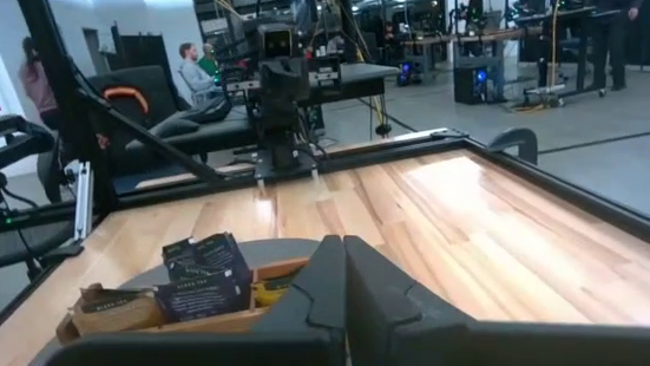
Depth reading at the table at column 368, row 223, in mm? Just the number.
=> 539
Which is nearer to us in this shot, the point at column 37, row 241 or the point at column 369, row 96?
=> point at column 37, row 241
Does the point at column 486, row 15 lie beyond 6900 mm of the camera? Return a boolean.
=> false
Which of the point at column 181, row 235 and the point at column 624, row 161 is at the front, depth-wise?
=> point at column 181, row 235
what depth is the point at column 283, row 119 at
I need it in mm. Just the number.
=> 718
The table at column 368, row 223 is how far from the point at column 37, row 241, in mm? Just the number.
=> 631
